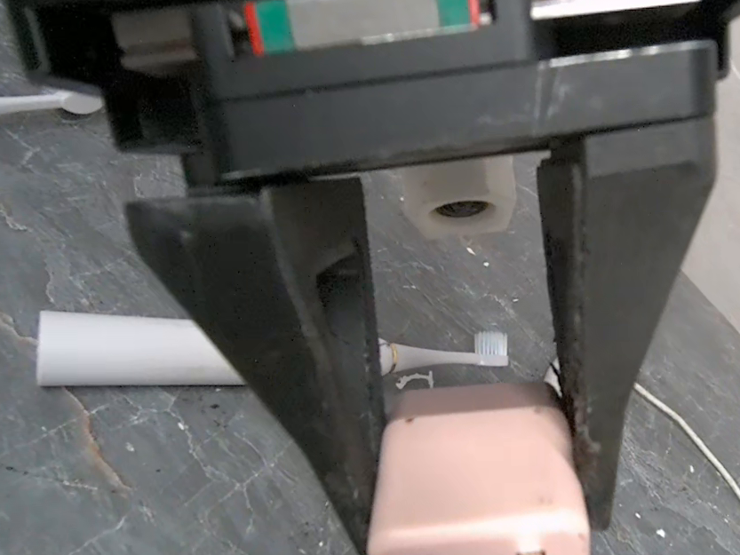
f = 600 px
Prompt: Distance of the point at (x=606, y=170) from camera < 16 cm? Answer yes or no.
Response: Yes.

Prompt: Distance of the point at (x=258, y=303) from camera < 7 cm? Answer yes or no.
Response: No.

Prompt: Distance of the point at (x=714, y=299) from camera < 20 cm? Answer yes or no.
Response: No.

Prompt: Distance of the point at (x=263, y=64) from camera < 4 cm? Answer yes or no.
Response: No.

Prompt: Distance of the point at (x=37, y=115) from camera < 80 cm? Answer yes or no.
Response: Yes.

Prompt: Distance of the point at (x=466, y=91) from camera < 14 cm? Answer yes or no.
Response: Yes.

